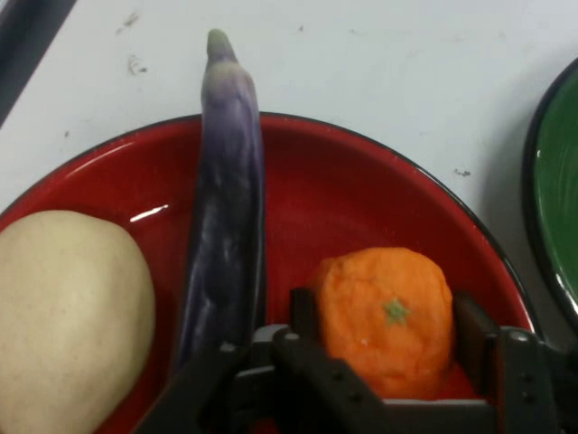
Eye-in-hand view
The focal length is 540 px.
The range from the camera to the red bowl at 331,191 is 10.0 inches.
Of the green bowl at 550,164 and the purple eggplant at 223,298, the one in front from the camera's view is the purple eggplant.
